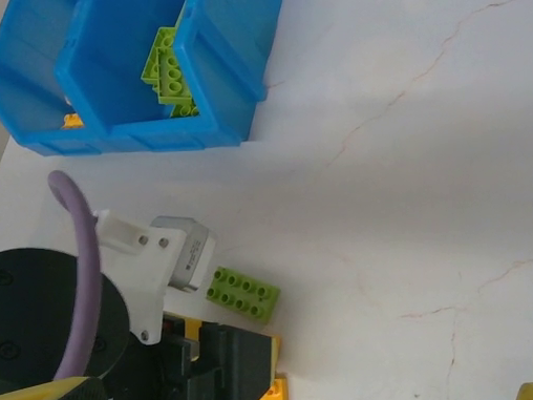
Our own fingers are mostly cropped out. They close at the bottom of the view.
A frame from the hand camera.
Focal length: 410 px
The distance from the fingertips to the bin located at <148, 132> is 0.351 m.
